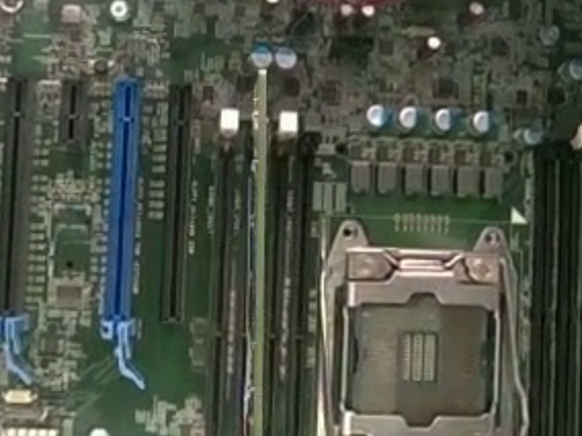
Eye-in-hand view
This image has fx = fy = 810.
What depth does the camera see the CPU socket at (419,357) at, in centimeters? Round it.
About 32 cm from the camera.

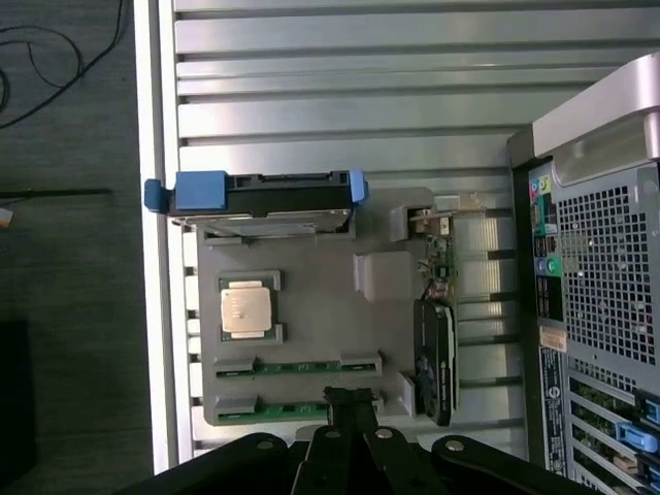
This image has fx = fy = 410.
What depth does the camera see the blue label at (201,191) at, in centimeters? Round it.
About 22 cm from the camera.

